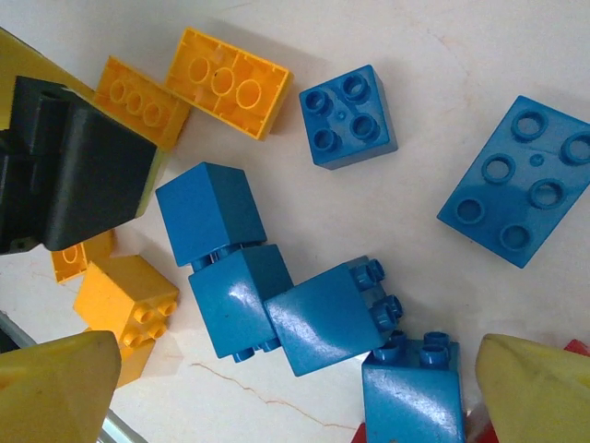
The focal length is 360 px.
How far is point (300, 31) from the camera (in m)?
0.171
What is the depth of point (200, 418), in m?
0.200
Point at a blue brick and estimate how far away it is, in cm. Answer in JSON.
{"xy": [529, 173], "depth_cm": 11.6}
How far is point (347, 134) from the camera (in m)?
0.143
